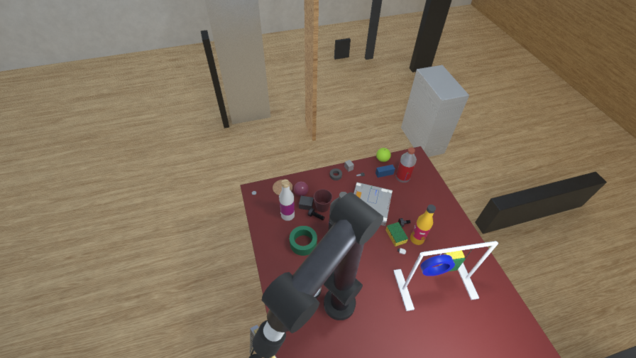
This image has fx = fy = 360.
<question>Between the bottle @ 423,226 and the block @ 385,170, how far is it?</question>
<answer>0.39 meters.</answer>
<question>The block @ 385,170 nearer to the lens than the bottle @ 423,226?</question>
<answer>No.</answer>
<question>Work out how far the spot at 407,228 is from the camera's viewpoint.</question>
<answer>1.55 meters.</answer>
